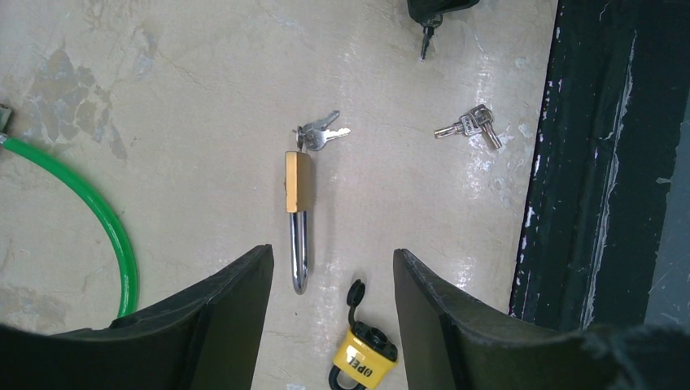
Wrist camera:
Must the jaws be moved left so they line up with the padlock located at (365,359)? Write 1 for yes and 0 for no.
0

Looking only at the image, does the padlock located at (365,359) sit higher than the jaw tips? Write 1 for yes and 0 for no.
0

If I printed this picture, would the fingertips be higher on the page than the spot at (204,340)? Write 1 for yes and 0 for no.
1

